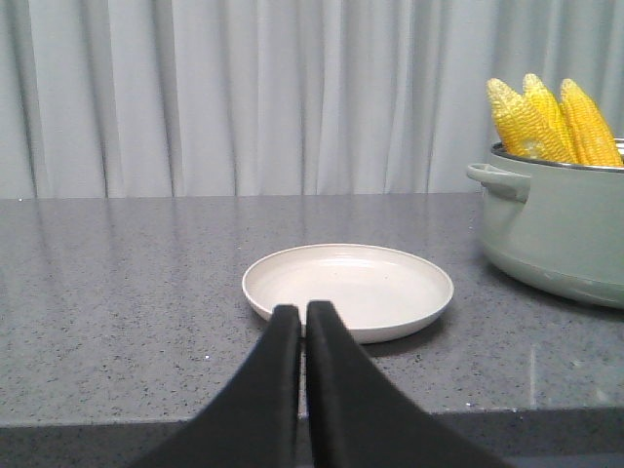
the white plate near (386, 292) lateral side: right
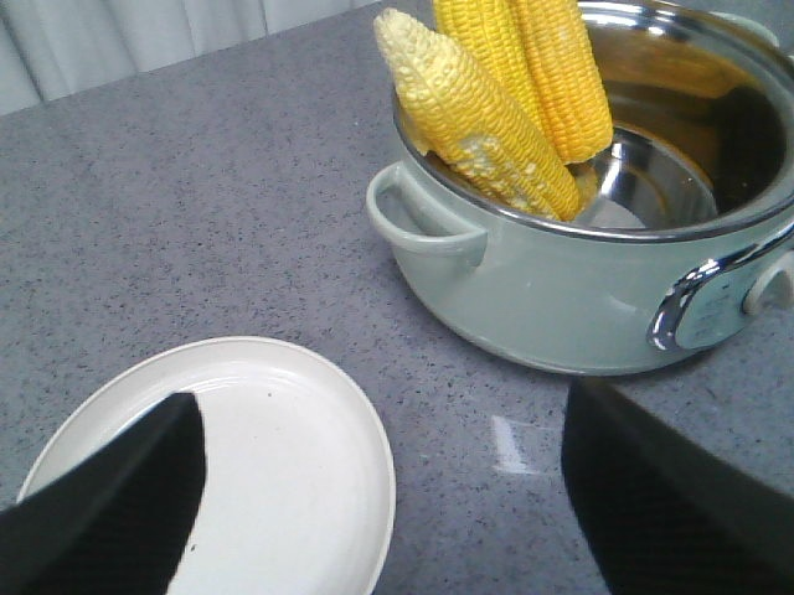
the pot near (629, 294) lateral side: right
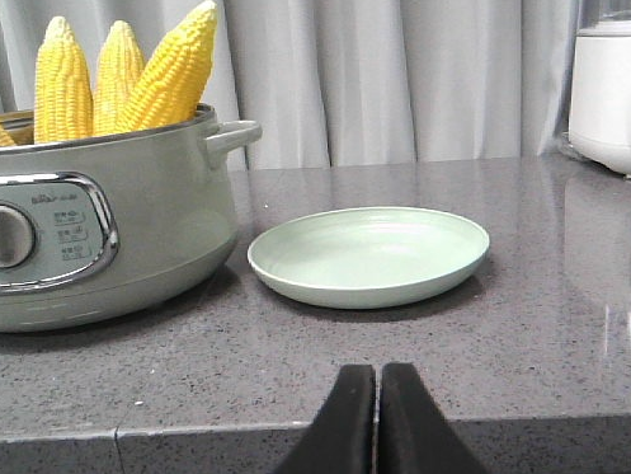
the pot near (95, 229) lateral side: left
